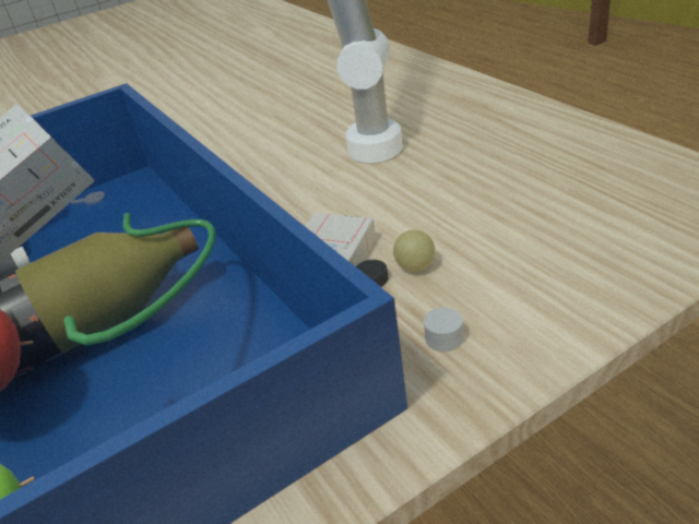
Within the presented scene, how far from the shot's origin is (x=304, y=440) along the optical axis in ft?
1.581

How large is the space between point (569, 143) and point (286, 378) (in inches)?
22.29

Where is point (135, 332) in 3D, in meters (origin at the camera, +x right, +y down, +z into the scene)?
(-0.212, 0.070, 0.658)

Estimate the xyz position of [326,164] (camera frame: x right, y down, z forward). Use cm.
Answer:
(-3.1, -13.1, 88.7)

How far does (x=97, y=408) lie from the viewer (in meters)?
0.582

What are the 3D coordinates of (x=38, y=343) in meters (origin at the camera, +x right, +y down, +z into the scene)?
(-0.273, 0.072, 0.584)

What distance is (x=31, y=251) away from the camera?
80.5 centimetres

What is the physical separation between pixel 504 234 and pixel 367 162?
235mm

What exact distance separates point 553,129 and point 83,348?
2.090 ft

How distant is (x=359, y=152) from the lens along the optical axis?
2.832 feet

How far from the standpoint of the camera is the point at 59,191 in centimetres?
62.5

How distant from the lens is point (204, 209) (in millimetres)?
773

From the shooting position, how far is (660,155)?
79.4 cm

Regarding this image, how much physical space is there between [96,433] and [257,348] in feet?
0.503

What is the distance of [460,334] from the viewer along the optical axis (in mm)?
580

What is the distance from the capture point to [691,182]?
74.0 cm

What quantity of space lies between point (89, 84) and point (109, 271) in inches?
31.31

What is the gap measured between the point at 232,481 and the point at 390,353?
0.144 m
